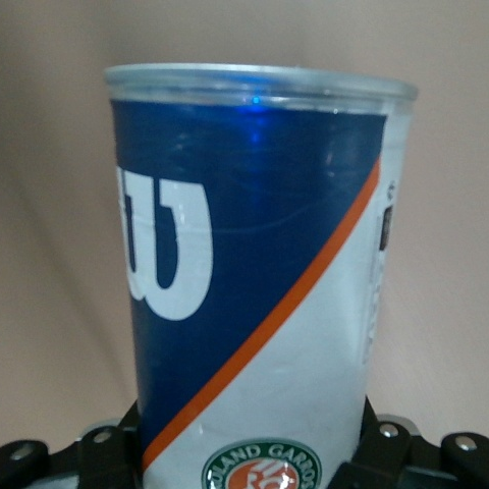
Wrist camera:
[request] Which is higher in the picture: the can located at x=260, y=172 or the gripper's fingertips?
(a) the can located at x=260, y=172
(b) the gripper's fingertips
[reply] (a)
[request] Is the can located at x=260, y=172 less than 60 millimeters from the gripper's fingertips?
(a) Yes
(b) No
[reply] (b)
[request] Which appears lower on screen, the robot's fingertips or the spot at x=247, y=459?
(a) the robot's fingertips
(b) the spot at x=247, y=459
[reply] (b)
